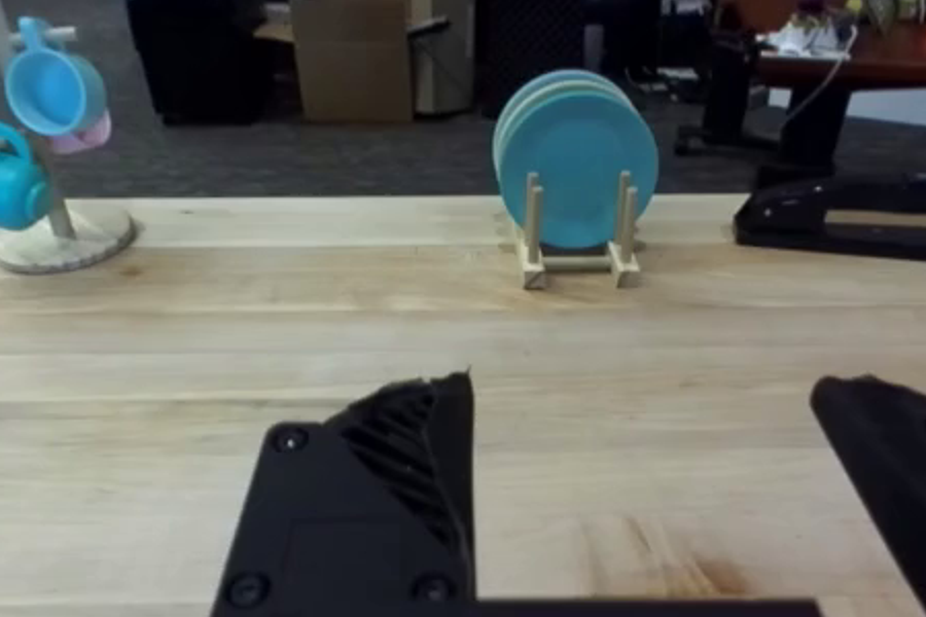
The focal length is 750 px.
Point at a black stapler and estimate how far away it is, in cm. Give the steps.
Position in the image: (900, 216)
Endpoints: (865, 175), (865, 253)
Apparent size = 253 - 175 = 78 px
Actual size ≈ 5.9 cm
Depth = focal length × actual size / apparent size = 750 × 5.9 / 78 = 56.7 cm
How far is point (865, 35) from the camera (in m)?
1.438
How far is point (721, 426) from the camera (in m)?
0.425
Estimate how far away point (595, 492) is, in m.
0.387
